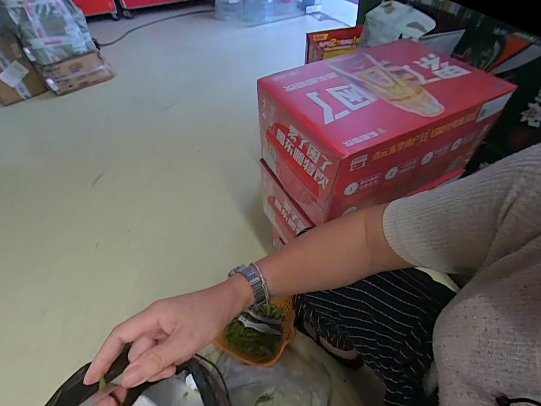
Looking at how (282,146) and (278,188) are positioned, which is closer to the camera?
(282,146)

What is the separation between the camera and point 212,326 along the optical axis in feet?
0.937

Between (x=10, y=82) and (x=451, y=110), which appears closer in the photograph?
(x=451, y=110)

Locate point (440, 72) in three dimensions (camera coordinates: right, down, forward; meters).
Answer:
(0.327, -0.251, 0.534)

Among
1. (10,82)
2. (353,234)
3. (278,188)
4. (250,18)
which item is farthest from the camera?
(250,18)

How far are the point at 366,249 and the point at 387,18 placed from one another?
24.39 inches

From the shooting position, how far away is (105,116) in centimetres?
172.4

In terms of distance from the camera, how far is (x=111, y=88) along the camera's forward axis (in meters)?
1.613

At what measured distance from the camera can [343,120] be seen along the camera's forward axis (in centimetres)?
44.8

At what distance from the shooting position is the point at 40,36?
4.616 feet

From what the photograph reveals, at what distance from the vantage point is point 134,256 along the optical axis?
0.962 m

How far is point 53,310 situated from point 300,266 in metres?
0.931

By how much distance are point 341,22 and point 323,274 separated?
2.305 metres

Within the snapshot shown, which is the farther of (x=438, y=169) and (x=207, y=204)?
(x=207, y=204)

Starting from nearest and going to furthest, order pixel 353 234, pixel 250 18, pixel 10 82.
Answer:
pixel 353 234
pixel 10 82
pixel 250 18

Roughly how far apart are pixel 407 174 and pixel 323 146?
0.181 meters

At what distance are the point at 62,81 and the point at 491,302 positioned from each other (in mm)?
2051

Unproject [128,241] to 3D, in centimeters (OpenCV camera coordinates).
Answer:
(-51.2, 13.9, 100.6)

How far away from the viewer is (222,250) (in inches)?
39.09

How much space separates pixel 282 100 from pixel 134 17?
8.249ft

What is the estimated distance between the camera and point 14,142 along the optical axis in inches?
62.79

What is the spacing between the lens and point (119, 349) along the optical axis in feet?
0.900

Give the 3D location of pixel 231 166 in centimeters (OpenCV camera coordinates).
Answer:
(-16.3, -15.0, 115.7)
